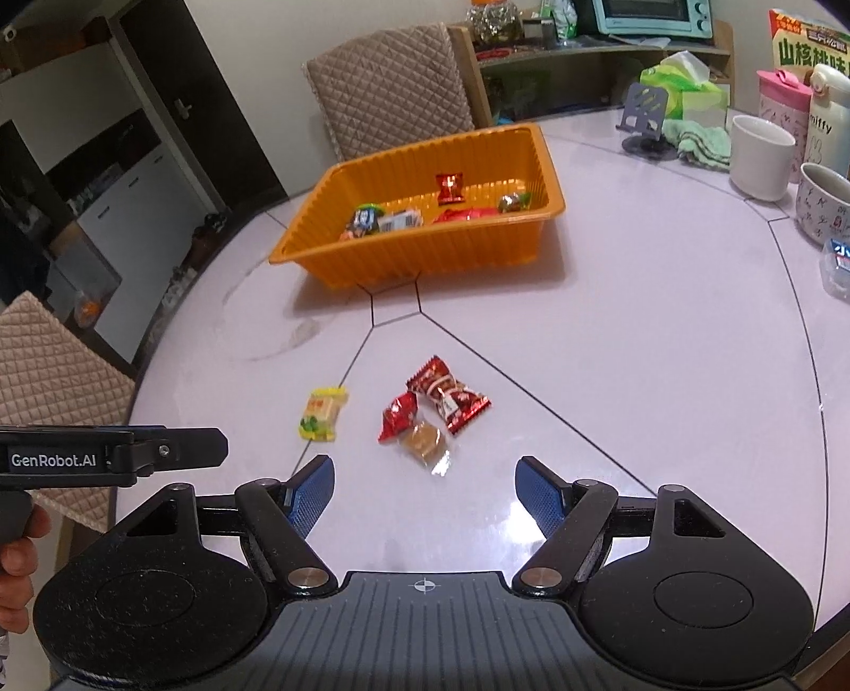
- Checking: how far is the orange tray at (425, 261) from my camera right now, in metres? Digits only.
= 0.357
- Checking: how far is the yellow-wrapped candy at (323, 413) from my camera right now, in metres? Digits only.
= 0.295
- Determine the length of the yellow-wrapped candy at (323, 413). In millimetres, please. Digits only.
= 45
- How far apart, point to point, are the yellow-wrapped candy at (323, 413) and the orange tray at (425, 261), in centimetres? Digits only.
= 16.7
